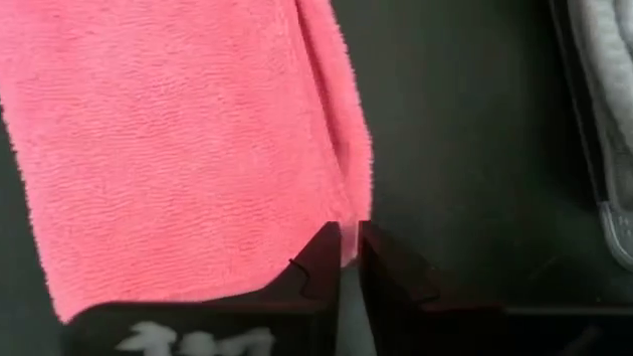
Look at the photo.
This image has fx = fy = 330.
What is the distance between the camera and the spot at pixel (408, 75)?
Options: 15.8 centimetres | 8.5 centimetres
15.8 centimetres
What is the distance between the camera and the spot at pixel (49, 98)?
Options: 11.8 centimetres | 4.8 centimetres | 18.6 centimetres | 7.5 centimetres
11.8 centimetres
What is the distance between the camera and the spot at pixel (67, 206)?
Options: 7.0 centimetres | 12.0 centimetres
12.0 centimetres
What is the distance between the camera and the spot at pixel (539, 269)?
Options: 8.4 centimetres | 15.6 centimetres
15.6 centimetres
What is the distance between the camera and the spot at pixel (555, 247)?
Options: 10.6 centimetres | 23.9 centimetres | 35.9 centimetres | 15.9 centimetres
15.9 centimetres
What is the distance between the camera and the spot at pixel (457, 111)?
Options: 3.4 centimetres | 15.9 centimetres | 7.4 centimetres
15.9 centimetres
